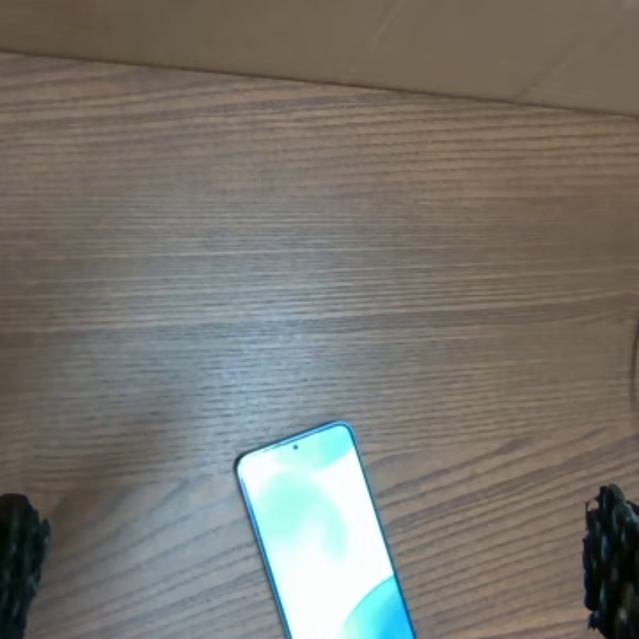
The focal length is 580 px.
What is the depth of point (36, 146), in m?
0.333
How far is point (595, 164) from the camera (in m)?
0.471
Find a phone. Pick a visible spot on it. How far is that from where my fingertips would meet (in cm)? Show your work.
Where the fingertips would meet: at (313, 524), depth ≈ 9.5 cm
Phone: at (304, 485), depth ≈ 34.6 cm
Ahead = object depth − fingertip depth = 34.6 − 9.5 = 25.1 cm
Right of the fingertips ≈ -0.8 cm
Down from the fingertips ≈ 6.5 cm
Straight-line distance = √(ahead² + right² + down²) = √(25.1² + (-0.8)² + 6.5²) = 25.9 cm
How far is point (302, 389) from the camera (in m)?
0.364
